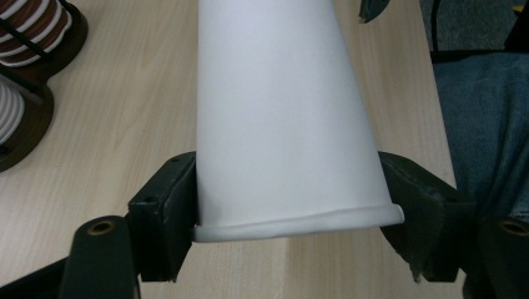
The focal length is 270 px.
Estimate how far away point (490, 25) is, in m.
0.883
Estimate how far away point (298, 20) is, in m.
0.079
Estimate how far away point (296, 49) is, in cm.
7.6
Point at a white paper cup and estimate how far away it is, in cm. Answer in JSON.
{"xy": [291, 175], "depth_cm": 6.5}
